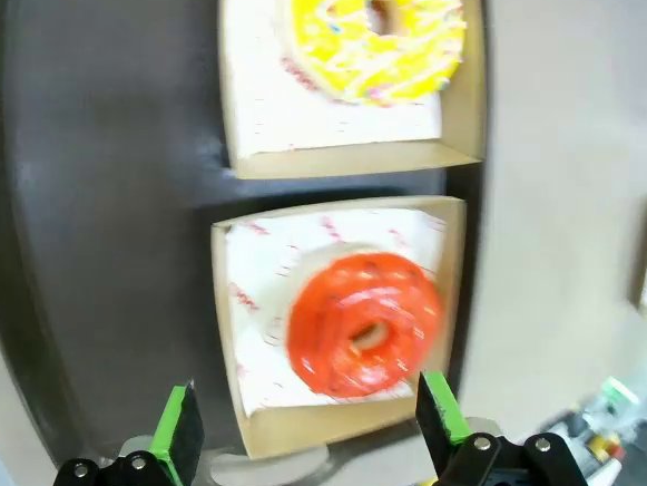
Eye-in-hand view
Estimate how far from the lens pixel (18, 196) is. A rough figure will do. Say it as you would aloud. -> one hundred seventy millimetres
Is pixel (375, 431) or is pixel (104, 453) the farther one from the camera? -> pixel (375, 431)
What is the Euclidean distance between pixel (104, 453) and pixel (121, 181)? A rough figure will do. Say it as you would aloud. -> one hundred eighty-five millimetres
